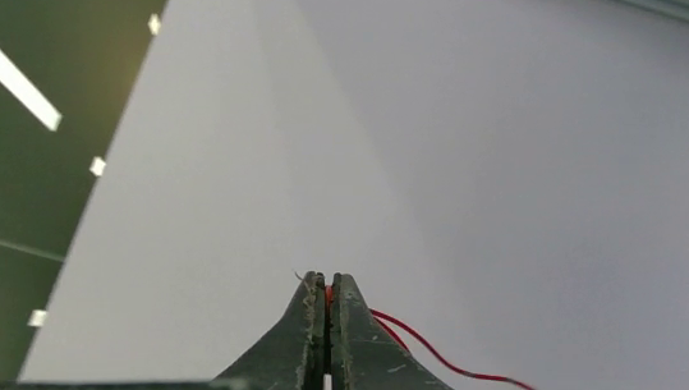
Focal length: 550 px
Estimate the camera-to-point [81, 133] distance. 100.8 in
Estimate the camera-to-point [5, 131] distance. 85.0 in
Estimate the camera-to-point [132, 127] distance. 30.6 in
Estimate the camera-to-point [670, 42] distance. 36.5 in
